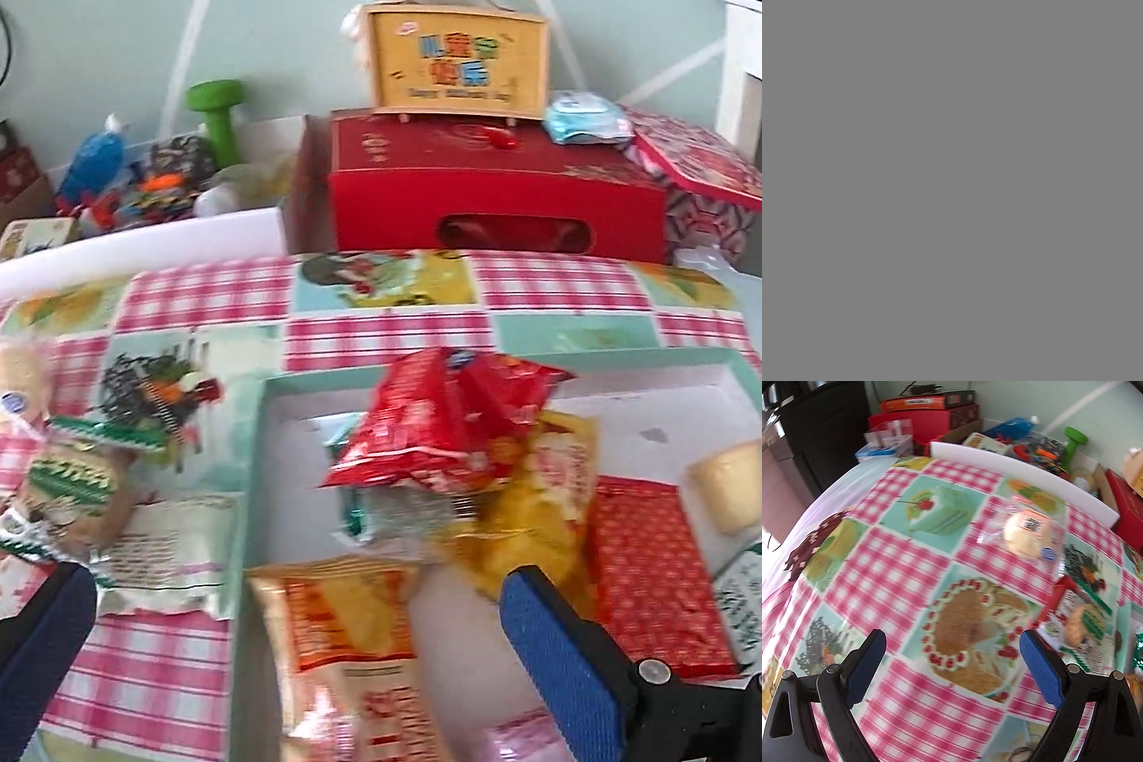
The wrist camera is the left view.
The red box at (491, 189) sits 408 mm from the camera.
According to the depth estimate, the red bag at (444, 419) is 147 mm from the camera.
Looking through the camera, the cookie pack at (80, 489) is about 180 mm away.
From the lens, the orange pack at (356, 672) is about 135 mm away.
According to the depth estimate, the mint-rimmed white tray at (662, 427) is 246 mm from the camera.
